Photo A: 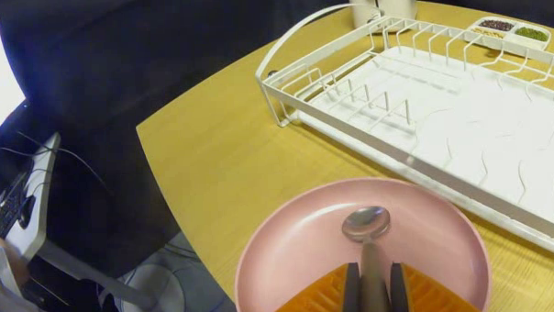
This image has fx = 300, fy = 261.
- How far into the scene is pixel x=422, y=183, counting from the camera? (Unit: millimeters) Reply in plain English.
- The estimated depth of pixel x=422, y=183 from the camera is 251 millimeters.
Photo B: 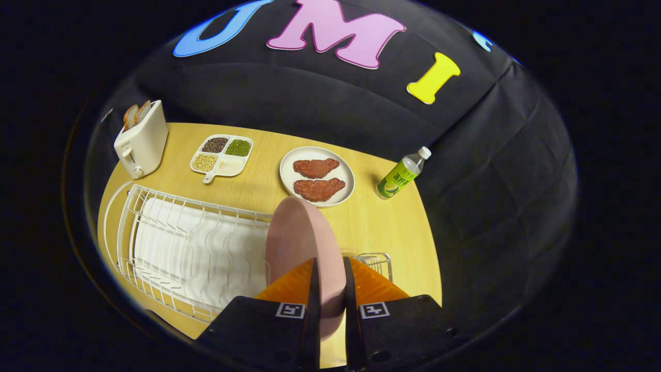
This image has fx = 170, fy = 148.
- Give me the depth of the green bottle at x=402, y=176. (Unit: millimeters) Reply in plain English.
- From the viewpoint of this photo, the green bottle at x=402, y=176 is 408 millimeters away.
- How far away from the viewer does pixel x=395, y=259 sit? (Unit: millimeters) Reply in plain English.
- From the lens, pixel x=395, y=259 is about 383 millimeters away.
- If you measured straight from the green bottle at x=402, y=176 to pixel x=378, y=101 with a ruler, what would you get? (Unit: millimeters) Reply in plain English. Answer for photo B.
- Pixel x=378, y=101 lies at a distance from the green bottle at x=402, y=176 of about 337 millimeters.
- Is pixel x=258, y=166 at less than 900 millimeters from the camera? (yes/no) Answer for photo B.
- yes
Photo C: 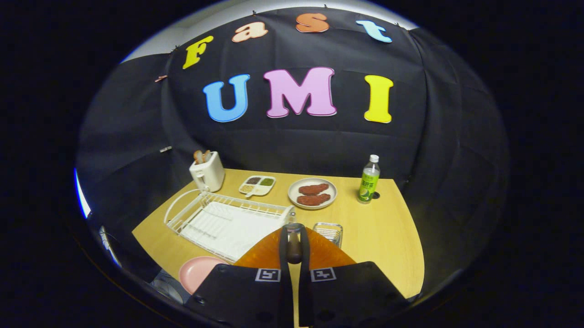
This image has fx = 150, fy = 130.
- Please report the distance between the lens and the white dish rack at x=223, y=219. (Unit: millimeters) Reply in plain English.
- The white dish rack at x=223, y=219 appears at a camera distance of 478 millimeters.
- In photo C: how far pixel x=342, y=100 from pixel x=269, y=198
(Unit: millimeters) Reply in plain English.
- The 3D distance between pixel x=342, y=100 and pixel x=269, y=198 comes to 624 millimeters.
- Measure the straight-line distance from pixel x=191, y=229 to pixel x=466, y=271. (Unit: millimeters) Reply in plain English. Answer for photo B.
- Measured in 3D, the distance from pixel x=191, y=229 to pixel x=466, y=271 is 1104 millimeters.
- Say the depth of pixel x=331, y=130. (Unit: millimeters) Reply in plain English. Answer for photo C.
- The estimated depth of pixel x=331, y=130 from the camera is 717 millimeters.
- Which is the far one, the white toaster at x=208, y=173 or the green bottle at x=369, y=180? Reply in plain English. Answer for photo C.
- Given the white toaster at x=208, y=173 and the green bottle at x=369, y=180, the farther one from the lens is the white toaster.
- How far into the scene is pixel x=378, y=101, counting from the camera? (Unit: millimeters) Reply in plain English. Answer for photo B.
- The z-distance from the camera to pixel x=378, y=101 is 504 millimeters.
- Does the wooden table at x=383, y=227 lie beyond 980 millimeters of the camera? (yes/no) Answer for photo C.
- no
